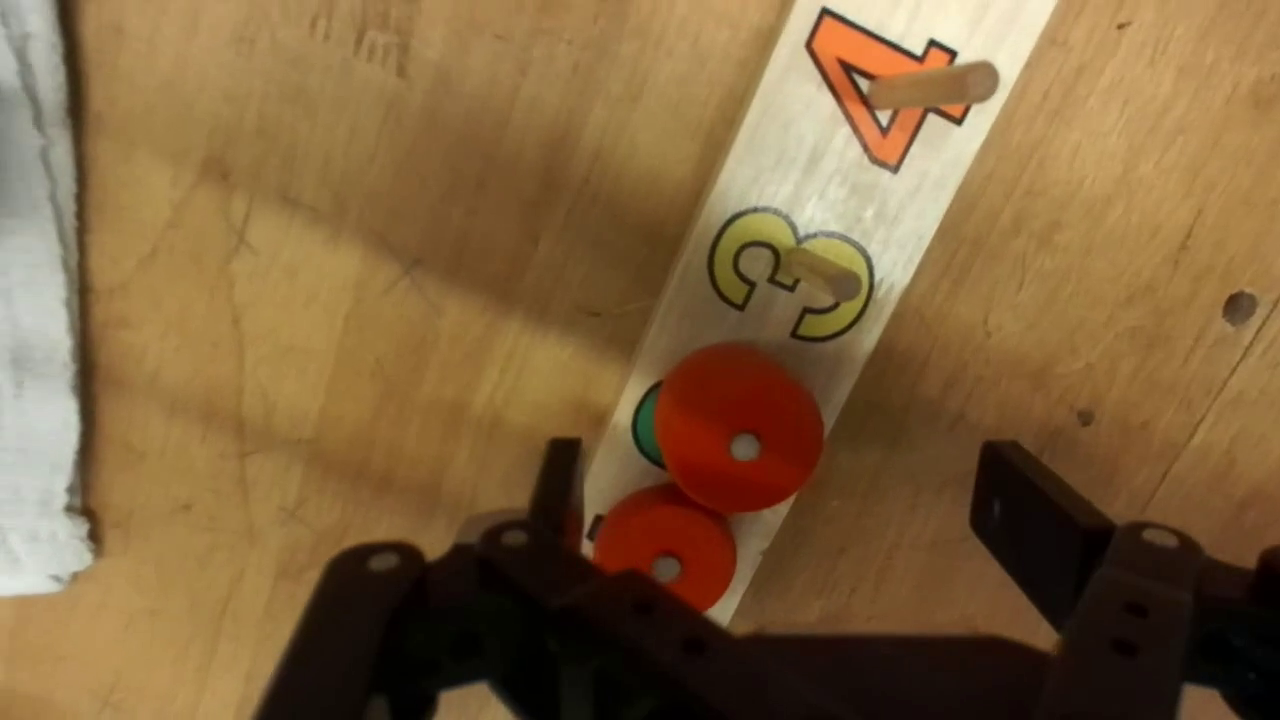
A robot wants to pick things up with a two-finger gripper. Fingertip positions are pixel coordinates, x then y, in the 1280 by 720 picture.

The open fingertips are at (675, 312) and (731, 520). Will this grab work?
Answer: Yes

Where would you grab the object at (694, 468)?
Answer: [[619, 462], [843, 363]]

